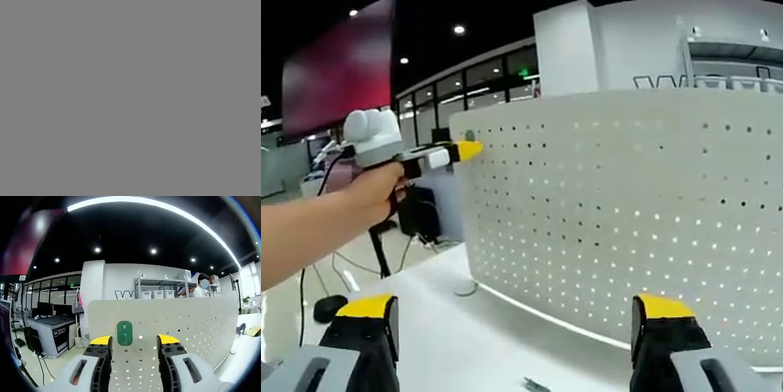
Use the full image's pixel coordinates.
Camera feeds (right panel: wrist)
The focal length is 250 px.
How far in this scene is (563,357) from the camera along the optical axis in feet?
1.05

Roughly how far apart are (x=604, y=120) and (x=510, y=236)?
0.25 m

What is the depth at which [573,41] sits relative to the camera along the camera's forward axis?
2.25 meters

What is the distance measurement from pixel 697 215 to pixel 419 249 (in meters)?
2.61

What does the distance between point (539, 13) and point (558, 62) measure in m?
0.73

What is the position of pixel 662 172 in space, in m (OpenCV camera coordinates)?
(0.153, -0.024, 0.237)

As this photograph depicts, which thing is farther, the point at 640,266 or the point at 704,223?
the point at 640,266

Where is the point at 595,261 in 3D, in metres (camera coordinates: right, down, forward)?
(0.101, 0.091, 0.321)

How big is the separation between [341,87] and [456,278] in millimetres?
632

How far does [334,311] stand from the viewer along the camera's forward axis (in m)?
0.37

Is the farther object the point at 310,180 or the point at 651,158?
the point at 310,180

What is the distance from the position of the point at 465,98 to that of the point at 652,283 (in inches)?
186.27

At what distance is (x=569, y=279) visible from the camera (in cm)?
35.8

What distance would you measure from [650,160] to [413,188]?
265.1cm

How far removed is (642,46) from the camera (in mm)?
2054

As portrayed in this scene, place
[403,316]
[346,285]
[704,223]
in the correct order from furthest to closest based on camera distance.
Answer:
[346,285] → [403,316] → [704,223]

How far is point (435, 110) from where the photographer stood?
4.90m

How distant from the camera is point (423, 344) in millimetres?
348

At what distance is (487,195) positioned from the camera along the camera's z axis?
0.43 metres

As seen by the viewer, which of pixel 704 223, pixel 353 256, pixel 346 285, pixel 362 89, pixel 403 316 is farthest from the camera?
pixel 353 256

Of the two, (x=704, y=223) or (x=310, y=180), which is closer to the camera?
(x=704, y=223)

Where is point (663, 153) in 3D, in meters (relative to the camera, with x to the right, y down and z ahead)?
(0.152, -0.044, 0.231)

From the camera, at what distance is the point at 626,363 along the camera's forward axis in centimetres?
28.5
